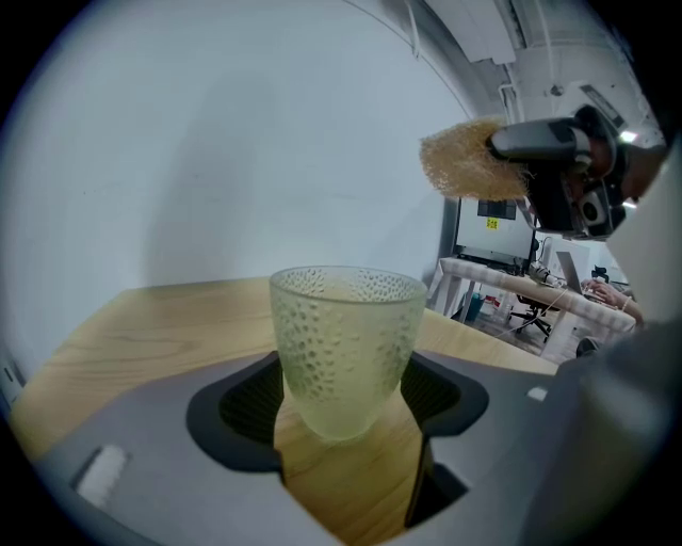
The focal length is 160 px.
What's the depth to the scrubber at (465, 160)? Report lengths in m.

0.091 m

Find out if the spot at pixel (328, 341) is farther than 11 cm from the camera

no

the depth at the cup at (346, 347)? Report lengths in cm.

5.2 cm

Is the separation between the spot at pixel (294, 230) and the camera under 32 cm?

no

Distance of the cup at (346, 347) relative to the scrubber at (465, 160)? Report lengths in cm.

15.2 cm

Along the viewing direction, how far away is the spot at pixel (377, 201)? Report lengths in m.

0.555 m

